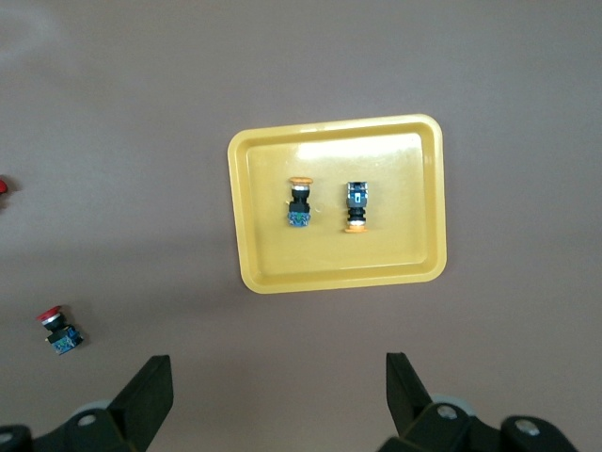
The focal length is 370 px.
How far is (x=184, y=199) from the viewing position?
0.61 metres

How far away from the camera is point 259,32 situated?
1.869ft

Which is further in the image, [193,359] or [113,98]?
[193,359]

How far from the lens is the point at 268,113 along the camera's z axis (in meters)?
0.59

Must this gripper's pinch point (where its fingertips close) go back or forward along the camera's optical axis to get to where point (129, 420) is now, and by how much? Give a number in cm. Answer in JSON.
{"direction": "back", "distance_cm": 4.9}

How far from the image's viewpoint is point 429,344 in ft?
2.05

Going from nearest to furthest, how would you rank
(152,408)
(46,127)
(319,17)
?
(152,408) → (319,17) → (46,127)

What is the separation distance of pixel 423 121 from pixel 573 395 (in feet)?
1.76

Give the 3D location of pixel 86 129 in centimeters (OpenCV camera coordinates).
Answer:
(-36.2, -16.3, 60.1)

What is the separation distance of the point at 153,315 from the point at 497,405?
625 mm

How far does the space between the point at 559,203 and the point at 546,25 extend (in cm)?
27.4

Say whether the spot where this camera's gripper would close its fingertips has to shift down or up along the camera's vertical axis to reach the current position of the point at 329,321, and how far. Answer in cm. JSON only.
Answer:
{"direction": "down", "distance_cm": 10.2}

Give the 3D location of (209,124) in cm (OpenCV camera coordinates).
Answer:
(-15.3, -16.8, 59.2)

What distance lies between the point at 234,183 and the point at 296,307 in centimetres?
23.4

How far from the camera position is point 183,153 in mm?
600

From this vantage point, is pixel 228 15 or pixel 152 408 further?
pixel 228 15

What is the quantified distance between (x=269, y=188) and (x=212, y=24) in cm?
27.3

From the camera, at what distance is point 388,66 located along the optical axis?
56.8 cm

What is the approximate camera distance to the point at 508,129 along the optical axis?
572mm

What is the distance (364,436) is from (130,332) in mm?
460

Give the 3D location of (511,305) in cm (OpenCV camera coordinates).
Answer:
(35.1, 13.1, 60.9)

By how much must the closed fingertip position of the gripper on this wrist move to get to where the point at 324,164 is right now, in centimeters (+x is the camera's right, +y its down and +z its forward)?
(4.6, -16.3, 43.0)

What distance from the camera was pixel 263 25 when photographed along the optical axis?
56.8cm

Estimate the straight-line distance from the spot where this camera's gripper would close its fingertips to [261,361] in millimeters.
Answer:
514

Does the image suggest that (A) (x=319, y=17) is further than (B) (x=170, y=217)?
No

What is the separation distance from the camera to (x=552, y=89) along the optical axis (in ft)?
1.84

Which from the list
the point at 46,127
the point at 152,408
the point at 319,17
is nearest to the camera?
the point at 152,408
